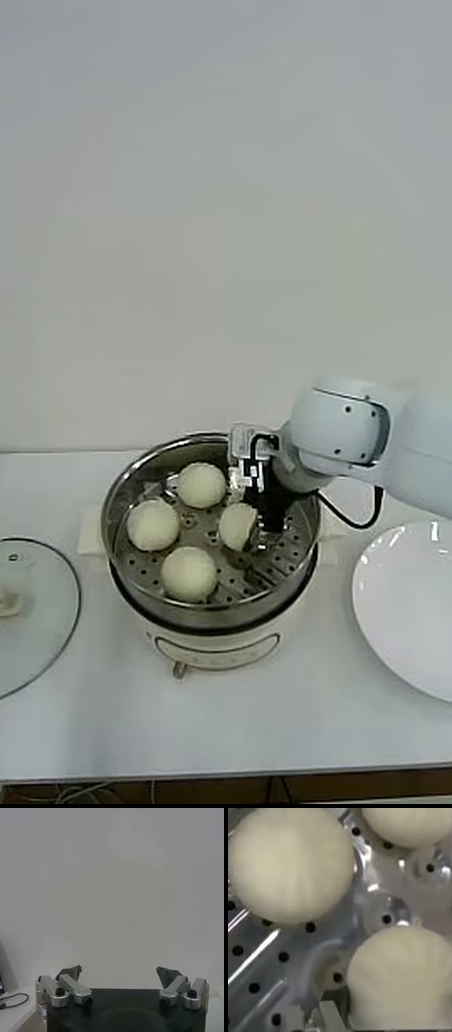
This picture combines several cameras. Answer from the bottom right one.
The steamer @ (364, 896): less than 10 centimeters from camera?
no
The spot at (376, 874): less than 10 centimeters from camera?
no
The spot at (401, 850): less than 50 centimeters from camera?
yes
